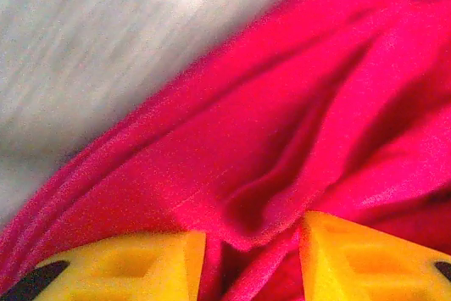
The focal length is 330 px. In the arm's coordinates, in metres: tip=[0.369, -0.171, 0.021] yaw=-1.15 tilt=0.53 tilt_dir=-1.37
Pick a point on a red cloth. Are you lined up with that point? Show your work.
Red cloth: pixel (358, 105)
Going straight down, the gripper lands at: (249, 229)
Gap right in the image ~ 0.026 m
Gap up in the image ~ 0.036 m
Image right, in the arm's axes = (cos(yaw), sin(yaw)) = (cos(-1.15), sin(-1.15)) = (0.408, -0.913)
Image up, in the arm's axes = (-sin(yaw), cos(yaw)) = (0.913, 0.408)
Move = gap right * image right + gap up * image up = 0.026 * (0.408, -0.913) + 0.036 * (0.913, 0.408) = (0.043, -0.009) m
Target = tip + move = (0.369, -0.171) + (0.043, -0.009) = (0.412, -0.180) m
Distance to move = sqrt(0.043**2 + (-0.009)**2) = 0.044 m
Lined up (within 0.02 m)? 0.044 >= 0.02, so no
